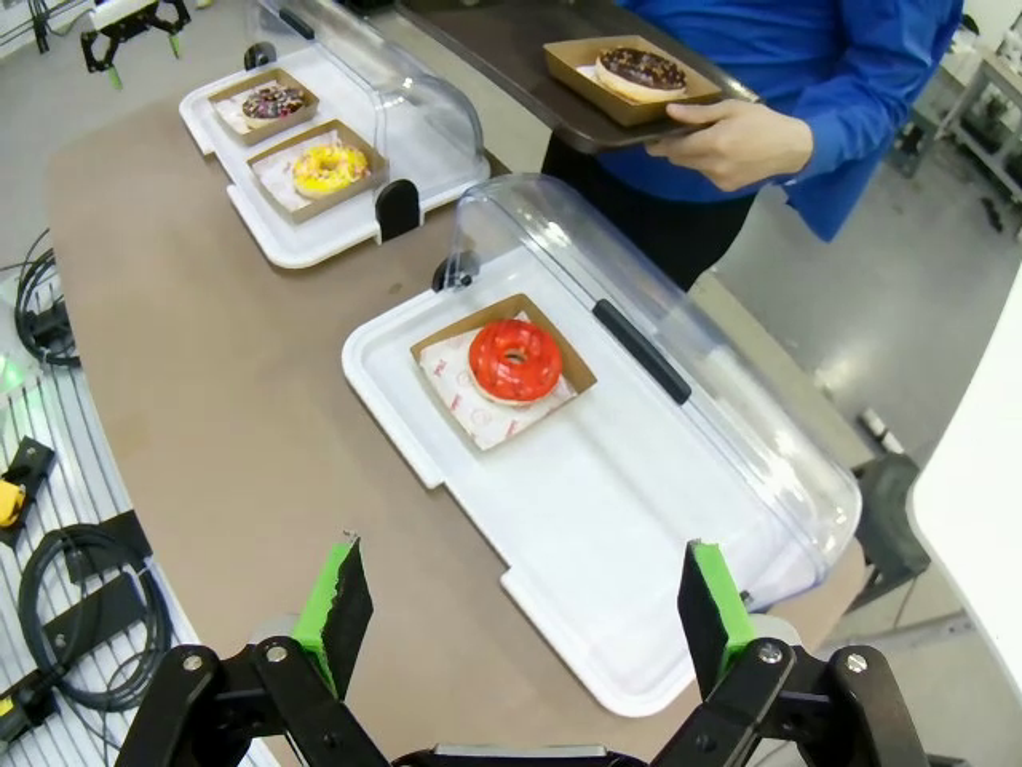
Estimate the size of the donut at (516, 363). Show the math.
True size ≈ 9.0 cm
Edges: (470, 362), (561, 362)
Size in the image = 561 − 470 = 91 px
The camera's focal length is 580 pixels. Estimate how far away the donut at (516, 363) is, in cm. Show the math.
Depth = focal length × true size / size in the image = 580 × 9.0 / 91 = 57.4 cm
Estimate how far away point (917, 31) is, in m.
0.42
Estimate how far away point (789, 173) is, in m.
0.48
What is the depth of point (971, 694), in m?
1.32
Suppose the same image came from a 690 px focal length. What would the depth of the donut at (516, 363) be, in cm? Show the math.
Depth = focal length × true size / size in the image = 690 × 9.0 / 91 = 68.2 cm
